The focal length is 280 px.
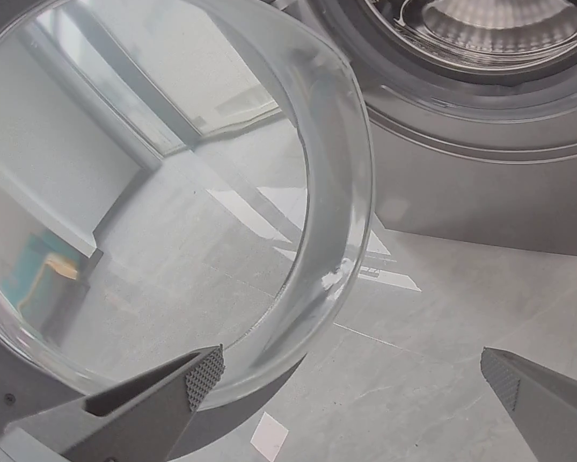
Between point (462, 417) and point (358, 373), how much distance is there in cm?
20.4

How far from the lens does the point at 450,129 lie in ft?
0.959

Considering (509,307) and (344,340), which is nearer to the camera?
(509,307)

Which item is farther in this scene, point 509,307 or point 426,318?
point 426,318

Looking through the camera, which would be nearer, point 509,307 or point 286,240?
point 509,307

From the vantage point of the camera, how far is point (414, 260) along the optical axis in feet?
1.794

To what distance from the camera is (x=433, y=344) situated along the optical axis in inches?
16.83

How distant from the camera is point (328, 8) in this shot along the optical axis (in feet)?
0.814

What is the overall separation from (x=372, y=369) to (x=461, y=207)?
0.333 metres

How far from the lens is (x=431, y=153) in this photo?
34.1cm

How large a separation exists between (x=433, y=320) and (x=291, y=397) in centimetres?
33.4

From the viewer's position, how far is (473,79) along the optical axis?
0.855 feet

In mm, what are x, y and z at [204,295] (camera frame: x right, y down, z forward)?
(-302, 228, 1000)

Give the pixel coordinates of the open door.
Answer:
(119, 175)

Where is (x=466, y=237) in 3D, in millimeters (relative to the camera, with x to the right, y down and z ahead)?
(331, 16, 457)

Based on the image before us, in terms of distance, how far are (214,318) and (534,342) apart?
0.845 m

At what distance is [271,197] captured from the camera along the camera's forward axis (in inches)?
43.22

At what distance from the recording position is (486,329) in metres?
0.378
